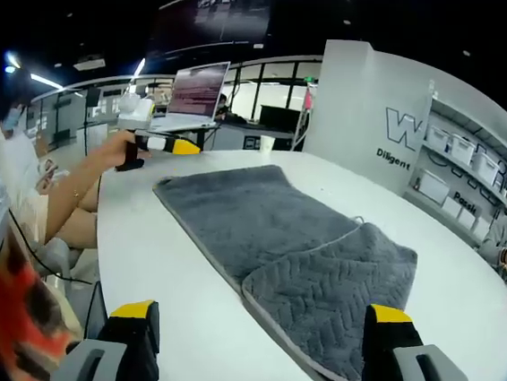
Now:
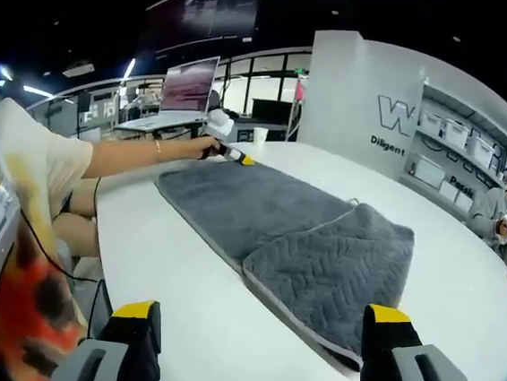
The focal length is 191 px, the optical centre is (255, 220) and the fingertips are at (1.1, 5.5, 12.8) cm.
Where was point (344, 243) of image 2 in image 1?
[346, 266]
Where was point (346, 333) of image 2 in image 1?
[341, 359]
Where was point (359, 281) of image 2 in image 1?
[359, 306]
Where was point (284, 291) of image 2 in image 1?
[282, 315]
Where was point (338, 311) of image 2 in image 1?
[335, 337]
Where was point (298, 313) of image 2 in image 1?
[295, 338]
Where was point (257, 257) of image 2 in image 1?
[256, 277]
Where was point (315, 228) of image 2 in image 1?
[318, 247]
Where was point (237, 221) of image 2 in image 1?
[238, 236]
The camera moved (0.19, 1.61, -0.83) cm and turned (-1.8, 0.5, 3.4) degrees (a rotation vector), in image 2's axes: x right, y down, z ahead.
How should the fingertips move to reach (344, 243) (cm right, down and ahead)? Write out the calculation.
Match in image 1: (346, 266)
Lens distortion: too large to triangulate
Depth ≈ 27.6 cm
Right of the camera ≈ 14.0 cm
Down from the camera ≈ 3.6 cm
From the fingertips = (right, down, depth) − fingertips = (14.0, 3.6, 27.6) − (1.1, 5.5, 12.8) = (12.9, -1.9, 14.8) cm
If I closed now, would that point be between the fingertips? no
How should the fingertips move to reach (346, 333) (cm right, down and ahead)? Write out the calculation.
Match in image 1: (341, 359)
Lens distortion: too large to triangulate
Depth ≈ 15.3 cm
Right of the camera ≈ 9.2 cm
Down from the camera ≈ 11.5 cm
From the fingertips = (right, down, depth) − fingertips = (9.2, 11.5, 15.3) − (1.1, 5.5, 12.8) = (8.1, 6.0, 2.5) cm
If I closed now, would that point be between the fingertips? no
